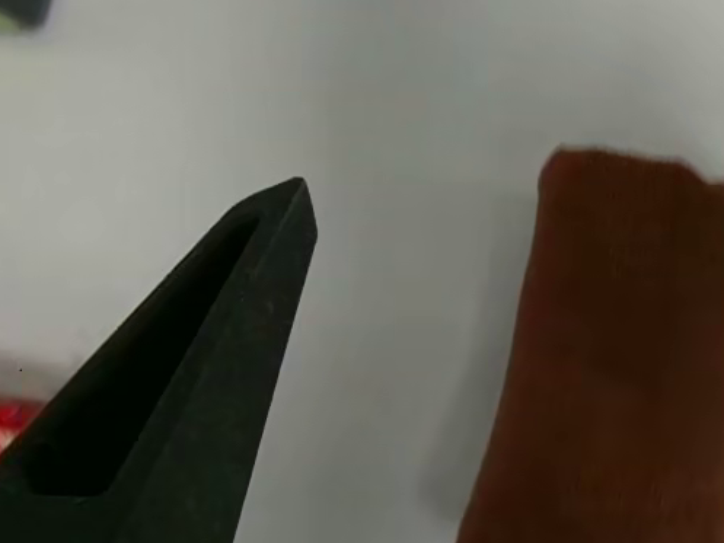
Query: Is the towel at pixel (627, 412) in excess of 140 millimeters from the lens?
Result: yes
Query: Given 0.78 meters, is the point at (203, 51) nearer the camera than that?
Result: yes
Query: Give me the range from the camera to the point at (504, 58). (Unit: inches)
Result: 11.7
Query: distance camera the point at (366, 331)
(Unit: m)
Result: 0.300
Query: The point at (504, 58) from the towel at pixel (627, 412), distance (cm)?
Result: 12.9
